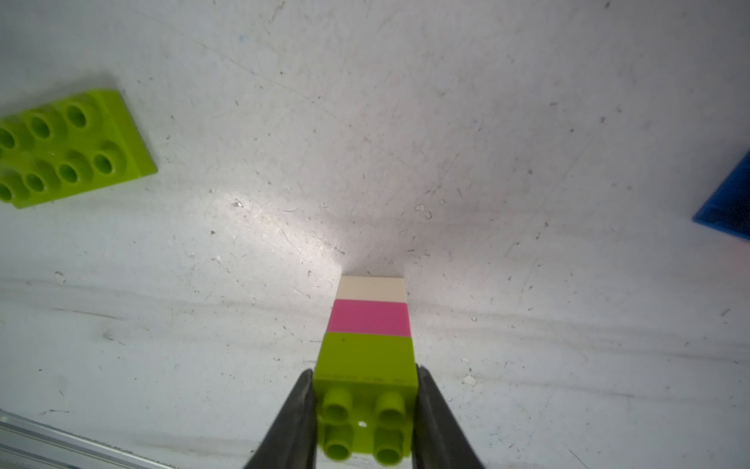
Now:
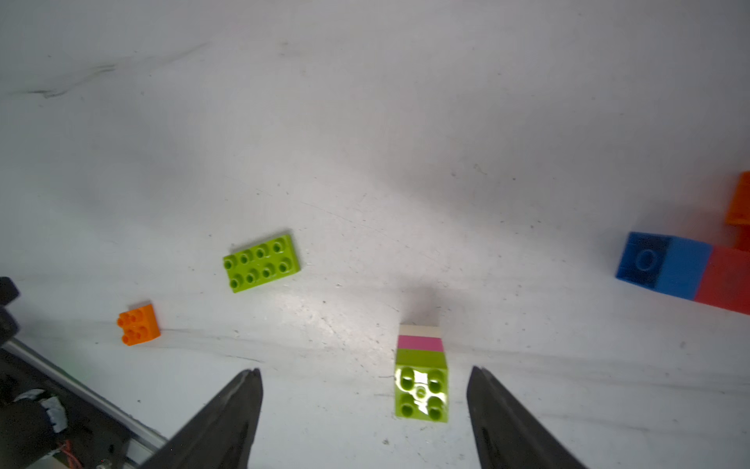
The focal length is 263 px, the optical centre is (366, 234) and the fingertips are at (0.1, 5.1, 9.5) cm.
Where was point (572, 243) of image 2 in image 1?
[654, 160]
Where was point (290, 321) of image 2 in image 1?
[155, 260]
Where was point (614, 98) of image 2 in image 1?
out of view
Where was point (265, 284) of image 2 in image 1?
[80, 195]
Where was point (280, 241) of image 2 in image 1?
[84, 101]
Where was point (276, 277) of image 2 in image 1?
[98, 183]
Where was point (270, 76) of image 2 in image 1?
out of view
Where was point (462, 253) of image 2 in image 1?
[466, 162]
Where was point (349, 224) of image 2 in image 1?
[249, 78]
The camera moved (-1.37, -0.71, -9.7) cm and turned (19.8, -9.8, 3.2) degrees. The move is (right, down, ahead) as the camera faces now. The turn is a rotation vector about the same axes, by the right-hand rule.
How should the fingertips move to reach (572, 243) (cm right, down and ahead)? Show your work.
Same point in image 1: (654, 160)
Lens distortion: small
Corrected for the turn = (654, 160) rotated by (-19.8, 9.8, -3.2) degrees = (751, 227)
Disparity in x = 751 - 572 = 179 px
Pixels from centre = 751 - 366 = 385 px
Depth = (focal length · move right - pixels from centre · move ahead) / disparity = (263 · (-1.37) - 385 · (-9.7)) / 179 = (-360.31 - (-3734.5)) / 179 = 3374.19 / 179 = 18.9 cm
Right of the camera = (x - centre x) · depth / focal length = (572 - 366) · 18.9 / 263 = 14.8 cm
Down from the camera = (y - centre y) · depth / focal length = (243 - 234) · 18.9 / 263 = 0.6 cm
From the fingertips = (right, down, depth) - fingertips = (14.8, 0.6, 18.9) - (0.1, 5.1, 9.5) = (14.7, -4.5, 9.4) cm
Would closing now pinch that exact spot? no
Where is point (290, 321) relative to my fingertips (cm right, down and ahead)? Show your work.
Same point in image 1: (155, 260)
Lens distortion: small
Corrected for the turn = (155, 260) rotated by (-19.8, 9.8, -3.2) degrees = (208, 361)
Disparity in x = 208 - 290 = -82 px
Pixels from centre = 208 - 366 = -158 px
Depth = (focal length · move right - pixels from centre · move ahead) / disparity = (263 · (-1.37) - (-158) · (-9.7)) / (-82) = (-360.31 - 1532.6) / (-82) = -1892.91 / (-82) = 23.1 cm
Right of the camera ≈ -6.6 cm
Down from the camera ≈ 7.1 cm
From the fingertips = (right, down, depth) - fingertips = (-6.6, 7.1, 23.1) - (0.1, 5.1, 9.5) = (-6.7, 2.0, 13.6) cm
Would closing now pinch that exact spot? no
